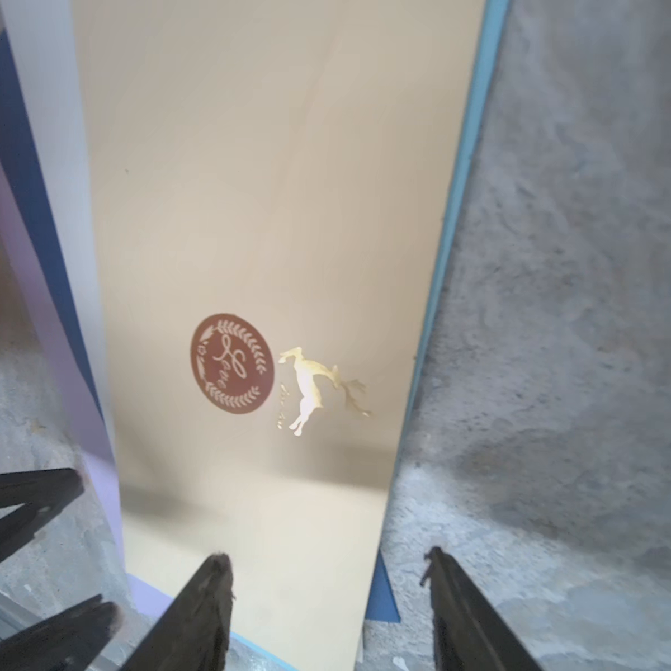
Are the jaws located right of the red seal in this frame?
yes
How far should the gold deer seen at [306, 369] move left/right, up/down and forward/back, in the camera's frame, to reach where the red seal seen at [232, 362] is?
left: 2.7 centimetres / up: 0.2 centimetres / forward: 1.2 centimetres
